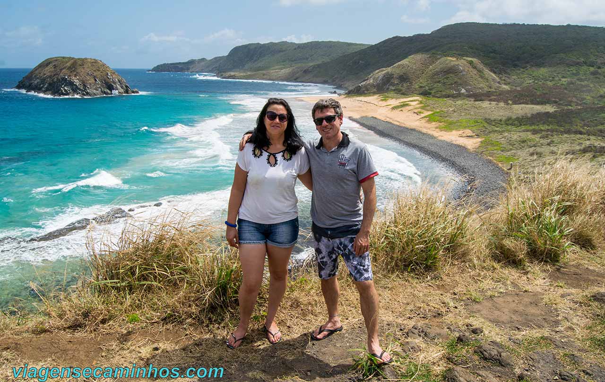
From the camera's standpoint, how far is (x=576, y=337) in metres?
3.04

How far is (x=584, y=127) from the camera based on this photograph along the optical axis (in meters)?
21.4

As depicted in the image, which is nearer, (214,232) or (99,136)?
(214,232)

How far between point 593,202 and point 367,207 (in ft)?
14.5

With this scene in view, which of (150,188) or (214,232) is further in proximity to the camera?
(150,188)

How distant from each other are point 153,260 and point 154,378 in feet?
4.34

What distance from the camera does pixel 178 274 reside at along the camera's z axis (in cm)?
378

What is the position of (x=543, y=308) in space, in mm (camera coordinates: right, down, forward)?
(2220, 1083, 3559)

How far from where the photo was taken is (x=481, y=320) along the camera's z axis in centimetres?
339

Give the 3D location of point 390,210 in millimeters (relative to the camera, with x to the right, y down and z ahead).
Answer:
(1419, 320, 6227)

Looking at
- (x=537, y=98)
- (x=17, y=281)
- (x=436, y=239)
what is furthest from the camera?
(x=537, y=98)

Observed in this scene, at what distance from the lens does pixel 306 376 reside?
2.72 metres

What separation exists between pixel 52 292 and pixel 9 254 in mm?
6559

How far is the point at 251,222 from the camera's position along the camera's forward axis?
2840 millimetres

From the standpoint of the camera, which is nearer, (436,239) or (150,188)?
(436,239)

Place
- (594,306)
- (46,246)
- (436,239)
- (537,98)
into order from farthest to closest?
1. (537,98)
2. (46,246)
3. (436,239)
4. (594,306)

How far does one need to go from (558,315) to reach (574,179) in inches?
110

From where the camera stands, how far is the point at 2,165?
18.2 metres

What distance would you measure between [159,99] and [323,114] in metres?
57.9

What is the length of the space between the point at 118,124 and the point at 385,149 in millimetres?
22265

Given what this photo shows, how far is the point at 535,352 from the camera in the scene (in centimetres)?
282

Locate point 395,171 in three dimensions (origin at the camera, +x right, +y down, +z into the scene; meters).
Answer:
(3.92, -0.82, 16.34)

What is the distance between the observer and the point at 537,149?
17.8 meters
